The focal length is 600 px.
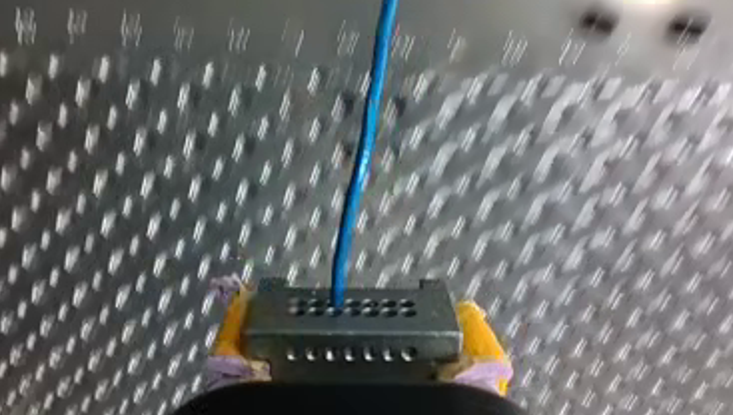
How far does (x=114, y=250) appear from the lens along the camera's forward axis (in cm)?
26.2

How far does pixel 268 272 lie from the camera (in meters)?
0.264

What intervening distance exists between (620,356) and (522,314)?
0.051 metres

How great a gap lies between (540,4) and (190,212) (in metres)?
0.157

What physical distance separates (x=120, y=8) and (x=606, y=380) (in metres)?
0.259

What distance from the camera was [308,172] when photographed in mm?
242

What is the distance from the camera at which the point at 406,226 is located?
25.0 centimetres

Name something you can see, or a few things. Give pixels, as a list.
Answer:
- blue cable (366, 130)
- grey connector (354, 324)

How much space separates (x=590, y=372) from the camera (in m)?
0.280

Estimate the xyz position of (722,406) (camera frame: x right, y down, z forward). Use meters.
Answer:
(0.167, 0.094, 0.286)

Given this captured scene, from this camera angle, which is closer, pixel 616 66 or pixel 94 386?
pixel 616 66

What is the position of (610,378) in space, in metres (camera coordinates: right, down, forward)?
(0.113, 0.079, 0.281)

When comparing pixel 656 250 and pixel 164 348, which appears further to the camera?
pixel 164 348

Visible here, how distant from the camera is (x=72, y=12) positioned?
0.218 m

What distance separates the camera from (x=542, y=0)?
8.30 inches

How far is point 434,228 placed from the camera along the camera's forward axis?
25.1cm

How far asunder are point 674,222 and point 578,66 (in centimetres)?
7.8

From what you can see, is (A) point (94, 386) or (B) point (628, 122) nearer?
(B) point (628, 122)
